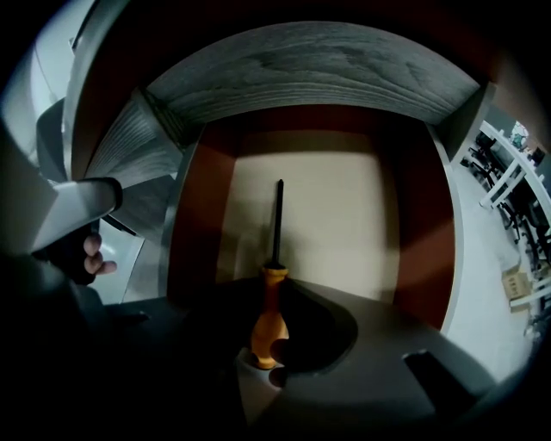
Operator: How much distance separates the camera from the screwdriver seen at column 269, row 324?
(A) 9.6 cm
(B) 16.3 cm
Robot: A
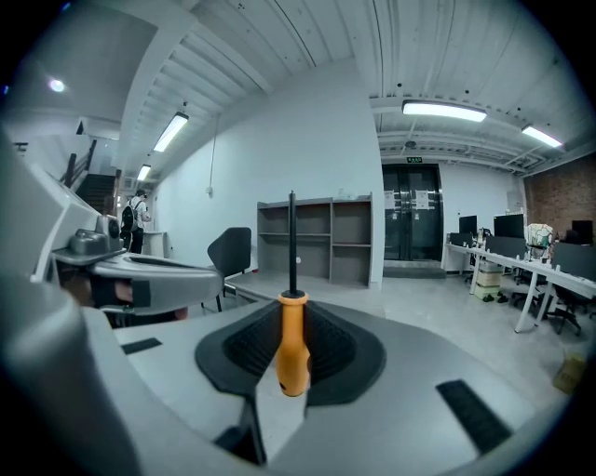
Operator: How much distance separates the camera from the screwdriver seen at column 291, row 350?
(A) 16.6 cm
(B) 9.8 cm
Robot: B
